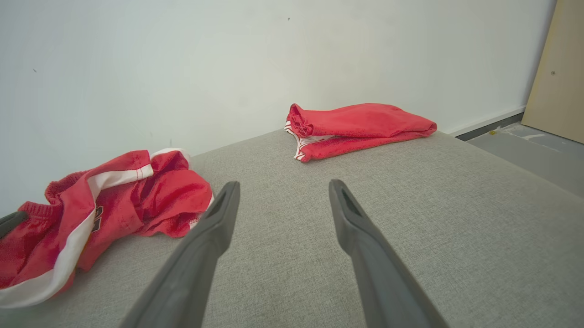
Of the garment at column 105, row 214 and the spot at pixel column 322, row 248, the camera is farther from the garment at column 105, row 214.
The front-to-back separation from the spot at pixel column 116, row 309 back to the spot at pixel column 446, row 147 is 107 millimetres.
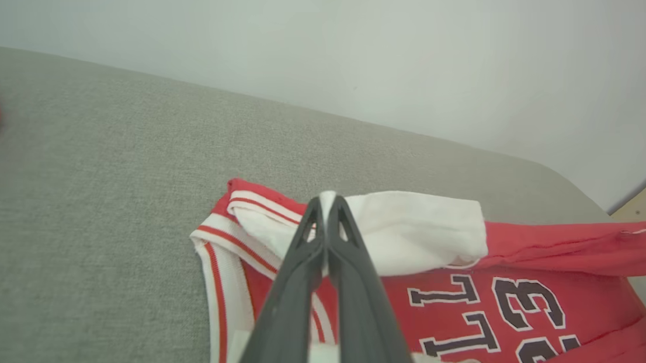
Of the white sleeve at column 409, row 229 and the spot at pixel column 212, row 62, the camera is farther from the spot at pixel column 212, row 62.
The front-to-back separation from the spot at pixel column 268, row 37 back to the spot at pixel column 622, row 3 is 88 millimetres.
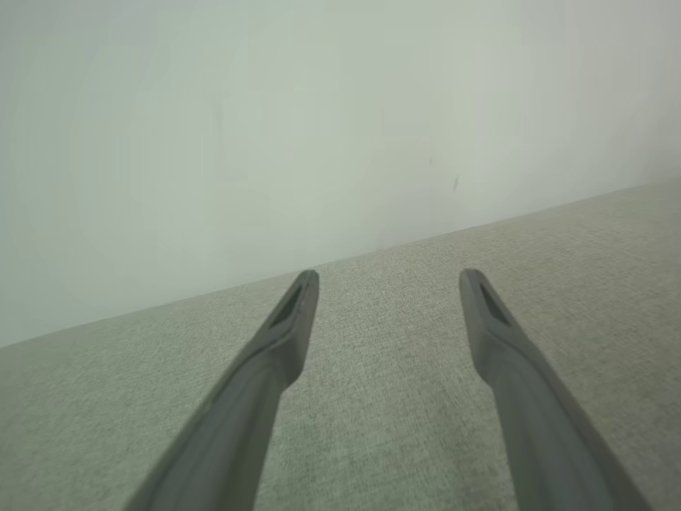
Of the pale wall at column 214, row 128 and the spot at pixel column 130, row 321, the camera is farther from the pale wall at column 214, row 128.
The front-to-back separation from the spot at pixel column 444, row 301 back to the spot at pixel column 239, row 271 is 253 millimetres.
